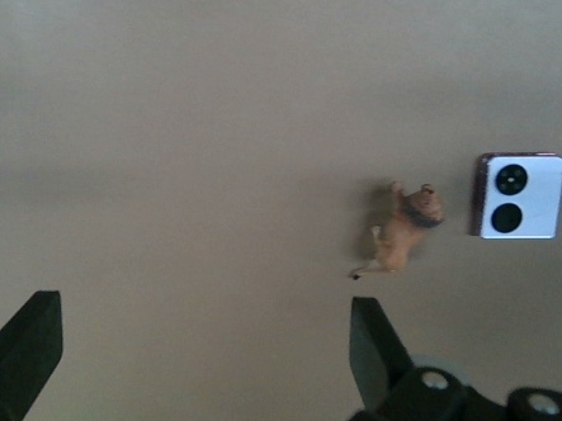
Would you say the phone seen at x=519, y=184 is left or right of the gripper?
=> right
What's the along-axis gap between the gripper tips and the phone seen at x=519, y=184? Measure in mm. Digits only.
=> 308
